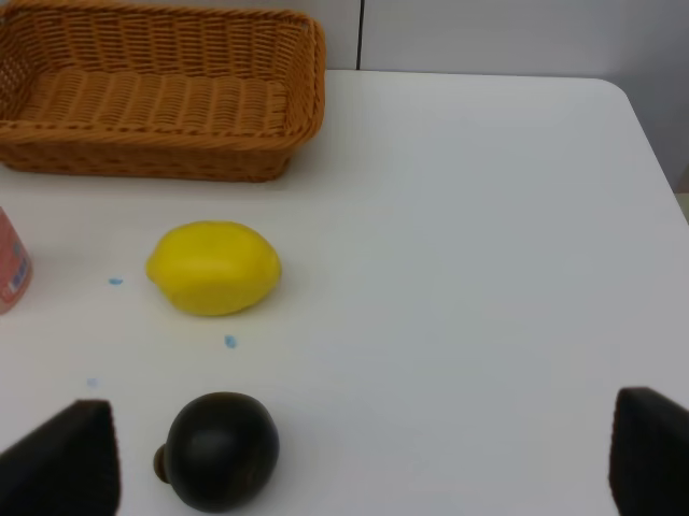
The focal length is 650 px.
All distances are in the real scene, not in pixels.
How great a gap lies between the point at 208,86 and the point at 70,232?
0.710 feet

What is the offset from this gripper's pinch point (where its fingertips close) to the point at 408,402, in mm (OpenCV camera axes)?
(36, 60, 300)

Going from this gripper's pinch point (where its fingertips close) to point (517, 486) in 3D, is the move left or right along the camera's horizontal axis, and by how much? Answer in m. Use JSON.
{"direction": "right", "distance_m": 0.097}

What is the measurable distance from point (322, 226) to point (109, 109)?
244 millimetres

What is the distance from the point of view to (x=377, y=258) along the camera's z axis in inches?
19.72

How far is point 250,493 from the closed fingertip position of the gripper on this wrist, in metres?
0.247

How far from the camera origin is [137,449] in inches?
15.43

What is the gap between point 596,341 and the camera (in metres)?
0.458

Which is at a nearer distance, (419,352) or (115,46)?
(419,352)

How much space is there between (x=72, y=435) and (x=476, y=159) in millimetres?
525

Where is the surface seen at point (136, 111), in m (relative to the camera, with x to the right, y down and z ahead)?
(-0.193, -0.140, 0.605)

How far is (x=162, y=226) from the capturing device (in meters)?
0.512

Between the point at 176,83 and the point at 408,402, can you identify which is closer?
the point at 408,402

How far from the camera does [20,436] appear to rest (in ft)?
1.288

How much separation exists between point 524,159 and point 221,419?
0.378 m

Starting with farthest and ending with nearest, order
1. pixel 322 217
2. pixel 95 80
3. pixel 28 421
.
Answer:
pixel 95 80, pixel 322 217, pixel 28 421

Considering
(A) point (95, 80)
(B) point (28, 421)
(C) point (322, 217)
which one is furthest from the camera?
(A) point (95, 80)

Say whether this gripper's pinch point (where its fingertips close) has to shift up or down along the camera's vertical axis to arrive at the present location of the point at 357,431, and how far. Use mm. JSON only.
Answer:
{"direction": "down", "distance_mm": 75}

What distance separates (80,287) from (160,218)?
0.278ft

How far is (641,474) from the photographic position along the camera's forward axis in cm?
10.8

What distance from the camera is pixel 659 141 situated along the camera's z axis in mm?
764

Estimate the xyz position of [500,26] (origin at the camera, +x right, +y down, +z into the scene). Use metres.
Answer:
(0.155, -0.236, 0.652)

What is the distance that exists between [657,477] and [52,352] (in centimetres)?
40.9

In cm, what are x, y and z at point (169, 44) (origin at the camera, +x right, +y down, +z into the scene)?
(-16.6, -20.7, 62.0)

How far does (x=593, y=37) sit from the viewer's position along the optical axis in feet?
2.174

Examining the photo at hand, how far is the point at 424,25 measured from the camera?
649 millimetres

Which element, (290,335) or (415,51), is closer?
(290,335)
